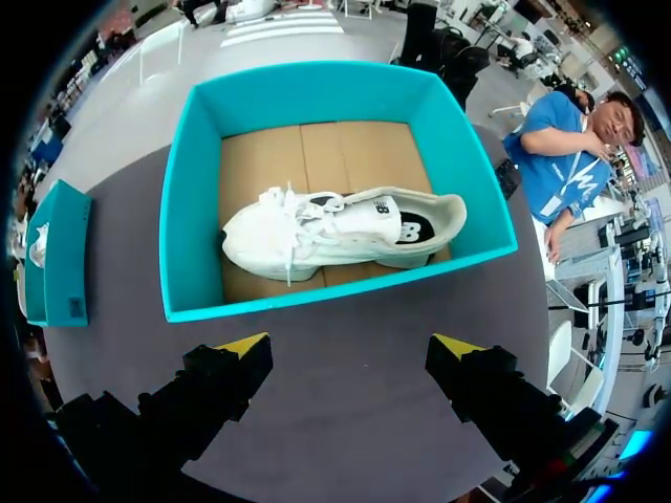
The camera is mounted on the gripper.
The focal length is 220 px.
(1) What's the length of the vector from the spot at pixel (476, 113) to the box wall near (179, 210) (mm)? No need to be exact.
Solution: Approximately 2430mm
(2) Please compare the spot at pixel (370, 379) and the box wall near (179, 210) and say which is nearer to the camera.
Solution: The box wall near (179, 210)
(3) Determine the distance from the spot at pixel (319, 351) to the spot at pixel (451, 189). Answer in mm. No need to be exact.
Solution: Approximately 310mm
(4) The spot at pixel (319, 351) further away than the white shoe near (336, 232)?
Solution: Yes
